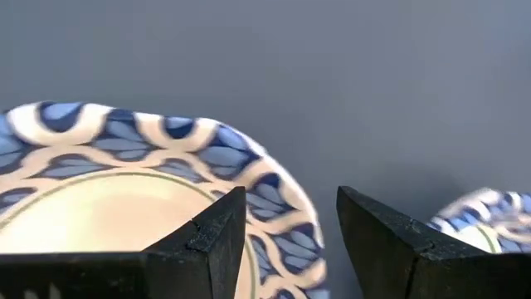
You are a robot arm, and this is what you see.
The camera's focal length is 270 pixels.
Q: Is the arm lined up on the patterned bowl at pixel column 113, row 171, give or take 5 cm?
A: No
